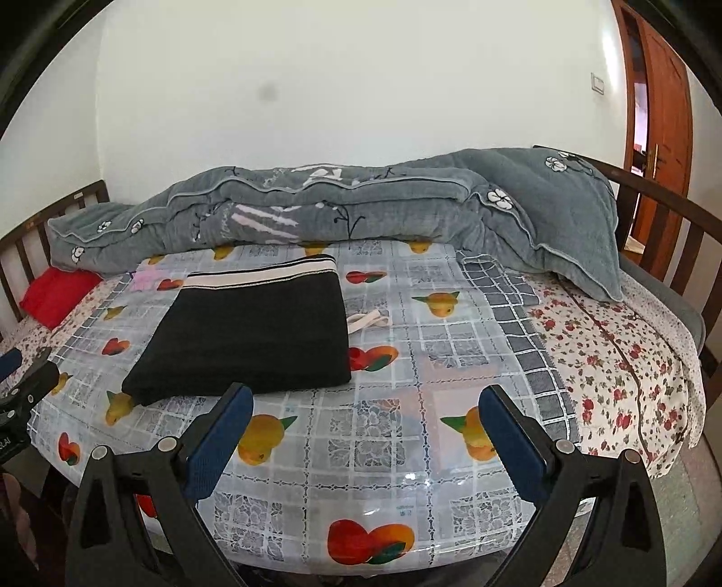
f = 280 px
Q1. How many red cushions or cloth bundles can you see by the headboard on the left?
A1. Just one

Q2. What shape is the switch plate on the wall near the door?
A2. Rectangular

Q3. How far into the scene is the white drawstring @ [368, 322], counting from the camera? Reply in plain English.
A3. 425 mm.

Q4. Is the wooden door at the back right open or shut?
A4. The wooden door is open.

